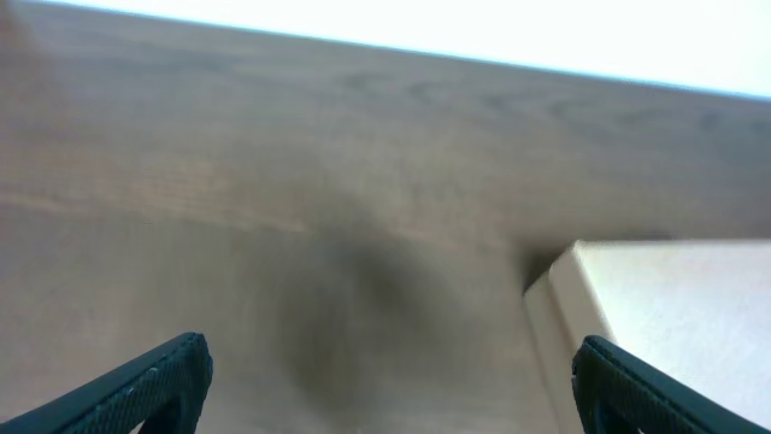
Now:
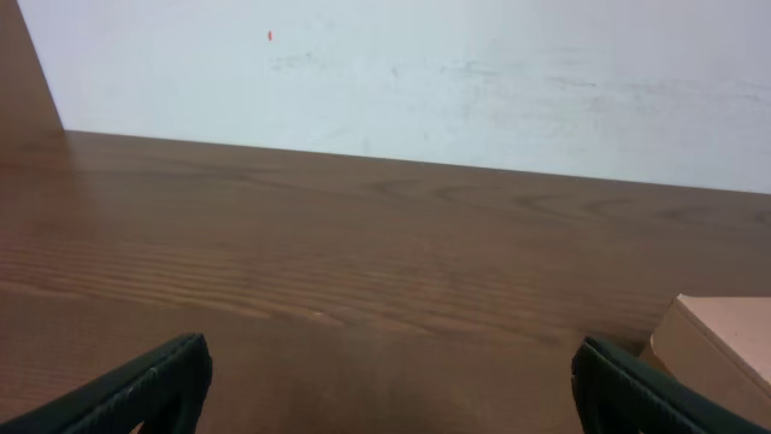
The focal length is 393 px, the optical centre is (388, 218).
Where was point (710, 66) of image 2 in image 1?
out of view
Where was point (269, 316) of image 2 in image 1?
[257, 228]
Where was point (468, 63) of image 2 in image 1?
out of view
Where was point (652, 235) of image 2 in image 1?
[598, 142]
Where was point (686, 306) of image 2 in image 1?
[578, 255]
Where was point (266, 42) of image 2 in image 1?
out of view
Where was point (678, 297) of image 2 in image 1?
[576, 242]
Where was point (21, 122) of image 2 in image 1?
out of view
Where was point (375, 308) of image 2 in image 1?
[346, 218]
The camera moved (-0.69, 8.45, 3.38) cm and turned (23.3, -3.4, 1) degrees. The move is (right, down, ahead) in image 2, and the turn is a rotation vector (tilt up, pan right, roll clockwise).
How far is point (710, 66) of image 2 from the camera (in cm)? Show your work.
Same point in image 1: out of view, so can't triangulate
Estimated depth: about 52.2 cm
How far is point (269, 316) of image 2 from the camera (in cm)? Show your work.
Same point in image 1: (257, 228)
Lens distortion: small
Corrected for the turn = (257, 228) rotated by (-23.3, 3.4, -1) degrees = (273, 400)
Parallax in y = 400 - 316 = 84 px
Pixels from centre = 400 - 218 = 182 px
Depth = (focal length * move down - pixels from centre * move ahead) / parallax = (393 * 8.45 - 182 * 3.38) / 84 = (3320.85 - 615.16) / 84 = 2705.69 / 84 = 32.2 cm
